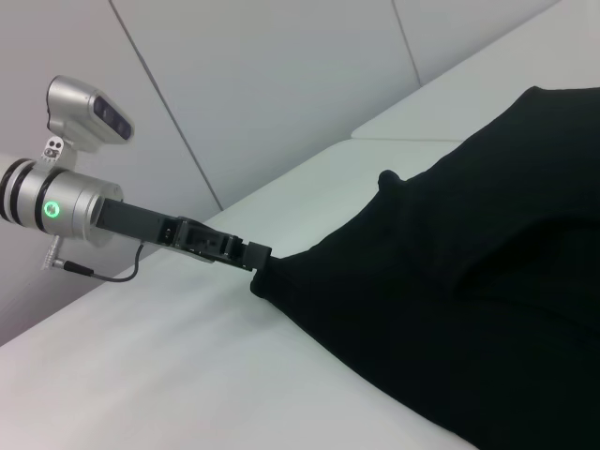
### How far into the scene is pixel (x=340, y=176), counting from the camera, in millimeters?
717 mm

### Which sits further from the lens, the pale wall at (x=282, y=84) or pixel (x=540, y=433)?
the pale wall at (x=282, y=84)

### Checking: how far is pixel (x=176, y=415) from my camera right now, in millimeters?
415 mm

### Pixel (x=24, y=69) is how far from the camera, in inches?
28.3 in

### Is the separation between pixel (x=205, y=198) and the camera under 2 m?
yes

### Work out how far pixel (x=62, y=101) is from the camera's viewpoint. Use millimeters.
441 mm

